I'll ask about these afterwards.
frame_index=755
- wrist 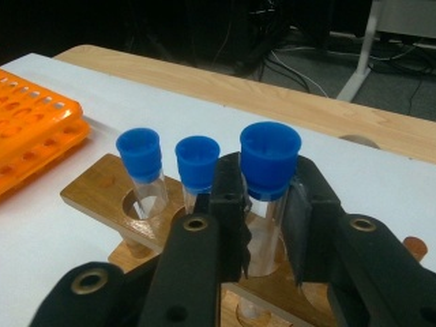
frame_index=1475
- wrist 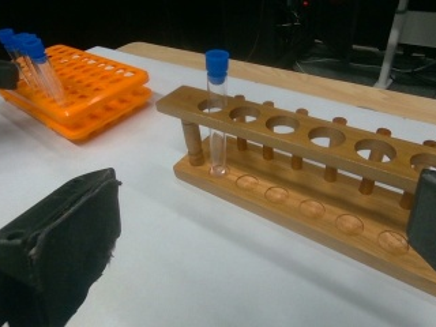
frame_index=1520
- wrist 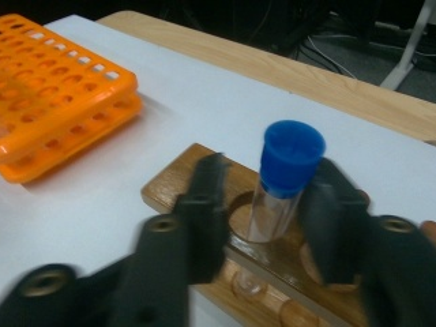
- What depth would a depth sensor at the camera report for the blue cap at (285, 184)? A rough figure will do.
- 7 cm from the camera.
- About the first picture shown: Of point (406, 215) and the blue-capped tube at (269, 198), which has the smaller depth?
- The blue-capped tube at (269, 198) sits closer.
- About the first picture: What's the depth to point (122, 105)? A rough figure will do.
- 38 cm, roughly.
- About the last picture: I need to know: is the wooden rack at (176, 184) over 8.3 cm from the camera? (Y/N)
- Y
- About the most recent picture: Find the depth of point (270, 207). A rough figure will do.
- The depth is 8 cm.
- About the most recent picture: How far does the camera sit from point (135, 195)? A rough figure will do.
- About 23 cm.
